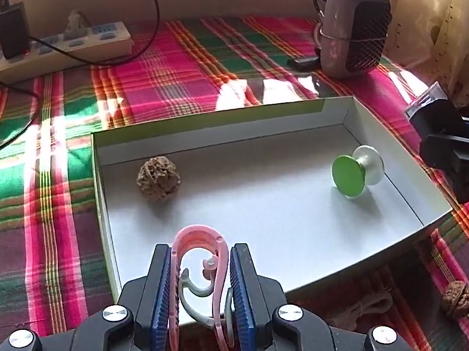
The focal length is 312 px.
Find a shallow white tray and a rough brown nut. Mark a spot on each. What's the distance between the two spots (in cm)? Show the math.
Shallow white tray: at (250, 205), depth ≈ 21.9 cm
Rough brown nut: at (158, 178), depth ≈ 19.8 cm
Gap across the image ≈ 6.6 cm
Depth gap = 21.9 - 19.8 = 2.1 cm
Distance = sqrt(gap across the image^2 + depth gap^2) = sqrt(6.6^2 + 2.1^2) = 6.9 cm
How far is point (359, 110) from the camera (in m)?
0.263
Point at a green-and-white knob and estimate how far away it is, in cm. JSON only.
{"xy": [354, 175], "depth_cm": 21.3}
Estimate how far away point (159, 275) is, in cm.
9.8
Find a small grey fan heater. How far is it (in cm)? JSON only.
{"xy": [354, 26], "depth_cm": 30.3}
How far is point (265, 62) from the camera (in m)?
0.385
